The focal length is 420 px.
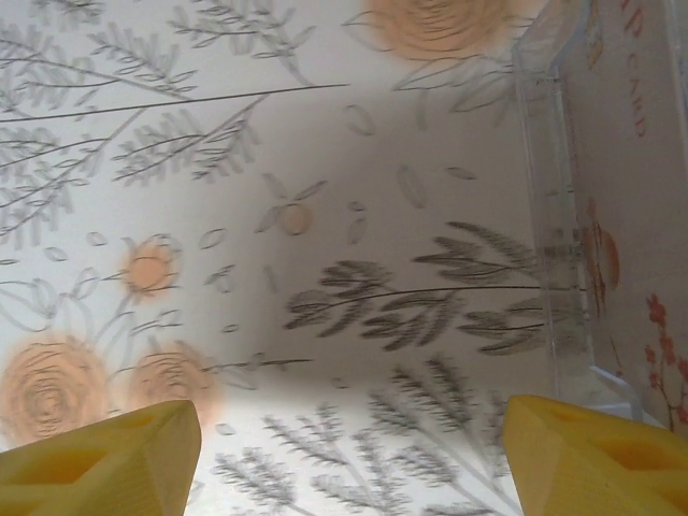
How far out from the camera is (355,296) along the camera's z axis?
0.391 ft

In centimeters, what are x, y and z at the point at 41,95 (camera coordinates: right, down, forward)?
(-10.1, -5.4, 13.8)

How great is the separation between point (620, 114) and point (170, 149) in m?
0.119

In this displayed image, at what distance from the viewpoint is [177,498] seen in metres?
0.083

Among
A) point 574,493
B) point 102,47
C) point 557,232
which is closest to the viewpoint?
point 574,493

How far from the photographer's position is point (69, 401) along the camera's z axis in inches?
5.21

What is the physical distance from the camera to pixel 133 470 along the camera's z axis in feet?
0.217

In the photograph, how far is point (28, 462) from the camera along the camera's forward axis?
0.065 meters

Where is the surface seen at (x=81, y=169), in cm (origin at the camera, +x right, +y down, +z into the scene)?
(-8.6, -2.9, 13.4)

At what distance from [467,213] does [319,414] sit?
70mm

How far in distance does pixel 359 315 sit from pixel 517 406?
47mm

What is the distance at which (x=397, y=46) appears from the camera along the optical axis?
120 millimetres

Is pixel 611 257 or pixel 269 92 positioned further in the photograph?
pixel 269 92

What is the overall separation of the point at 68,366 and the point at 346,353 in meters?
0.090

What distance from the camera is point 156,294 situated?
0.422 ft

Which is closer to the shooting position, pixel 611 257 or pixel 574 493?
pixel 574 493

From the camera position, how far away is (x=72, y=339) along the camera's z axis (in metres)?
0.133

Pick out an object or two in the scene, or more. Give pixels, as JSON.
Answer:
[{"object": "clear rack", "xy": [554, 214]}]
